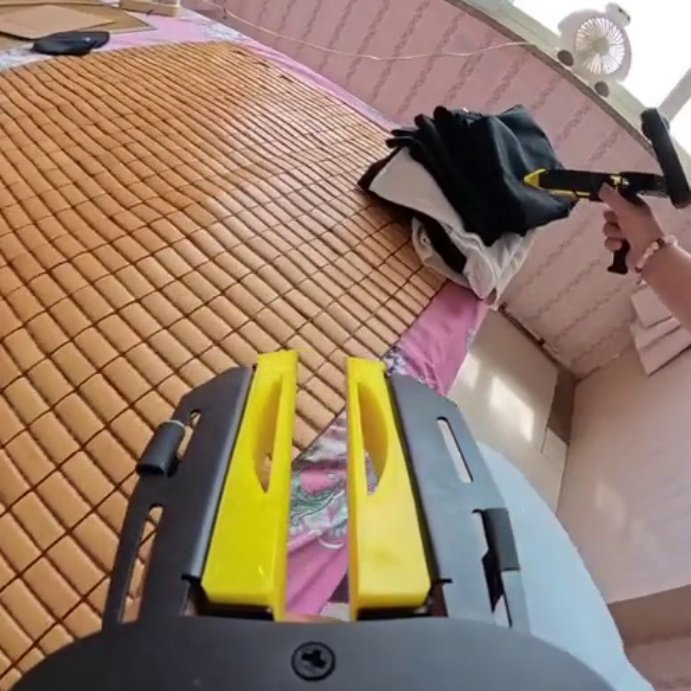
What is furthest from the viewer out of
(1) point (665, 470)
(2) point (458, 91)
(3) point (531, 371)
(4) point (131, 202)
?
(3) point (531, 371)

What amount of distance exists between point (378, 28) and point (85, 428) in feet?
5.59

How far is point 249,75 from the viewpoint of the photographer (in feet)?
2.63

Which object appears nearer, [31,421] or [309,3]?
[31,421]

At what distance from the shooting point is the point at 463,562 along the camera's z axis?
6.5 cm

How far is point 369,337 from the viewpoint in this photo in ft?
1.53

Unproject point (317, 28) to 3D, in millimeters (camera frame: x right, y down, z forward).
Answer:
(-103, -1361, 1358)

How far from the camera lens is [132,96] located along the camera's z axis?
1.864 ft

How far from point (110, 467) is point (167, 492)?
0.826 ft

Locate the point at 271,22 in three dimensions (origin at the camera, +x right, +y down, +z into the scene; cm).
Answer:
(-31.6, -146.7, 140.5)

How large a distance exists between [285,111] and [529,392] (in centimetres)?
132.6

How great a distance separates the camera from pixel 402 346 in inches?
19.04

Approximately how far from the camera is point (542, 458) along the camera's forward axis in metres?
1.31

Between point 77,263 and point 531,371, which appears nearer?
point 77,263

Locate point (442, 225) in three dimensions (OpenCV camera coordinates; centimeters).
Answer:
(14.9, -18.2, 57.2)

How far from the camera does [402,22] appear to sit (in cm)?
122.2

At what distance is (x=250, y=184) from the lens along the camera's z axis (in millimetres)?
545

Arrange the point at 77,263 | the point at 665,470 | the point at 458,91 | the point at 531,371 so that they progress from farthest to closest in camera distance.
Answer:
the point at 531,371
the point at 458,91
the point at 665,470
the point at 77,263

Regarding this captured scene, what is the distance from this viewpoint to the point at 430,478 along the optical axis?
0.268 feet

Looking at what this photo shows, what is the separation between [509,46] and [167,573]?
65.34 inches

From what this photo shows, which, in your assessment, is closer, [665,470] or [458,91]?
[665,470]

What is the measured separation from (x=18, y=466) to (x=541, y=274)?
1.74 metres

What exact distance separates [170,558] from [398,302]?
1.609ft
